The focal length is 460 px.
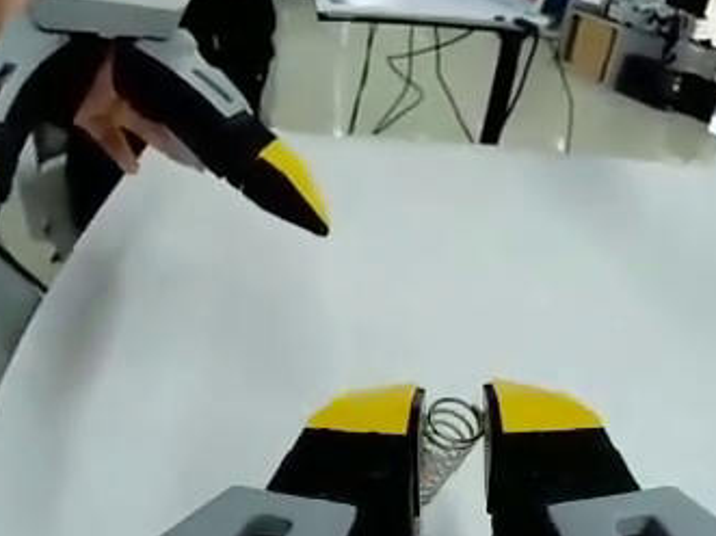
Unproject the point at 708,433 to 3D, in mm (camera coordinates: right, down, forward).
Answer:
(187, 105, 191)

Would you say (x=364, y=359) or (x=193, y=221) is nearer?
(x=364, y=359)

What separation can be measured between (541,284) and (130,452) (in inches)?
10.68

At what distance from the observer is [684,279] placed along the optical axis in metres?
0.309

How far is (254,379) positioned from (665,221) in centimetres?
40.6

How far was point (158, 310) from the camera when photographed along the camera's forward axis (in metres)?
0.253

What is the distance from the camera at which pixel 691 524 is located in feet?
0.149

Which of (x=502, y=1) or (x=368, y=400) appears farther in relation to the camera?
(x=502, y=1)

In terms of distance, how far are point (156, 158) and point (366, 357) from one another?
0.946ft

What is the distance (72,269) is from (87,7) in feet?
0.614

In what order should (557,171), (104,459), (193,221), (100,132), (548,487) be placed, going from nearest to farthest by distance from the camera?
(548,487), (104,459), (100,132), (193,221), (557,171)

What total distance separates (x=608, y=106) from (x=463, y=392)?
4490 mm

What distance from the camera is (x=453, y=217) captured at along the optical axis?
0.363m

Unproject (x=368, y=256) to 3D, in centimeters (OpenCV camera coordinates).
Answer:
(0.7, -0.8, 31.5)

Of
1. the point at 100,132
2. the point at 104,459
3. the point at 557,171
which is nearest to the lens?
the point at 104,459

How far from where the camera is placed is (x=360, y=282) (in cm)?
29.2

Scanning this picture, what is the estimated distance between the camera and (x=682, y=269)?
32.0 centimetres

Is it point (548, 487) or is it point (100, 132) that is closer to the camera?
point (548, 487)

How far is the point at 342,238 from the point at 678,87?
17.307 ft

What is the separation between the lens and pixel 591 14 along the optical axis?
4.096 meters

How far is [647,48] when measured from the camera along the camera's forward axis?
3.862 m

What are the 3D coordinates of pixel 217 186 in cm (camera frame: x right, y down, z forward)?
(-12.0, -6.4, 37.0)

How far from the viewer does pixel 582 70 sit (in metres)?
4.364
